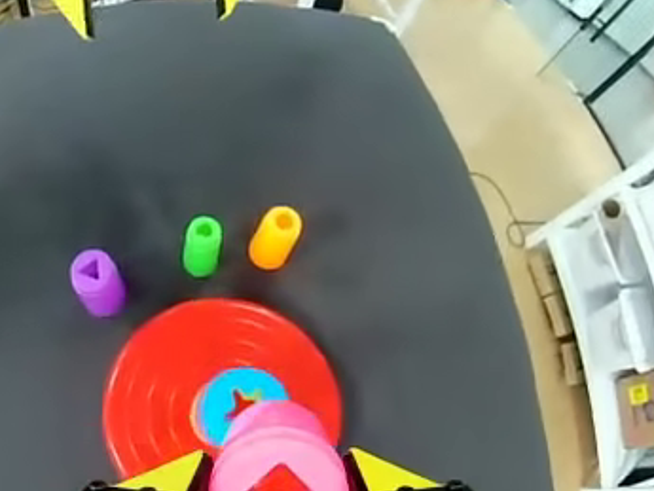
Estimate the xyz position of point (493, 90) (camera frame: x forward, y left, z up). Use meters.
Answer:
(2.066, -0.965, 0.928)

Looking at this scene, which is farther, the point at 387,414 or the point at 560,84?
the point at 560,84

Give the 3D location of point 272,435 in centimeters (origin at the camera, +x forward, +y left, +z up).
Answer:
(8.7, 1.3, -4.5)

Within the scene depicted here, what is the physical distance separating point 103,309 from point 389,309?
9.23 inches

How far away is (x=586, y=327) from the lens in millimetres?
1294

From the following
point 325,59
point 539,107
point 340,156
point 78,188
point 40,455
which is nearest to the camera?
point 40,455

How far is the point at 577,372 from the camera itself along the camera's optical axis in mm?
1317

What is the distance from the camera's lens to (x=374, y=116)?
453 mm

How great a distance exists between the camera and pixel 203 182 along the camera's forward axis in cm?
34.2

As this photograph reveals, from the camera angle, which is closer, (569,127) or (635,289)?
(635,289)

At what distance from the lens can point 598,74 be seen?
2.58 metres

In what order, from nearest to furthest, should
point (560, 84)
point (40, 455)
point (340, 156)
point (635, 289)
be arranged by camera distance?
point (40, 455) → point (340, 156) → point (635, 289) → point (560, 84)

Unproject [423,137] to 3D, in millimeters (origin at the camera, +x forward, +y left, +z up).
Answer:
(466, -117, 133)

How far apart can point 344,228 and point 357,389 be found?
0.14 metres

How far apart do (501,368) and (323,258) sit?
20.9 centimetres

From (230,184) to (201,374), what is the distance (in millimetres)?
173

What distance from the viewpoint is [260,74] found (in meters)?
0.43

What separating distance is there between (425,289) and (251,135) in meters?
0.22

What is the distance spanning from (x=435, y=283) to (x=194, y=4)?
0.48m

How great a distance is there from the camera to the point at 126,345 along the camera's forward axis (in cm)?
24.2

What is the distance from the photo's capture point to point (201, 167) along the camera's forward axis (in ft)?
1.14

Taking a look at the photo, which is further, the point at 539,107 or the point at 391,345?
the point at 539,107

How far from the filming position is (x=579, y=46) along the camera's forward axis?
8.833ft
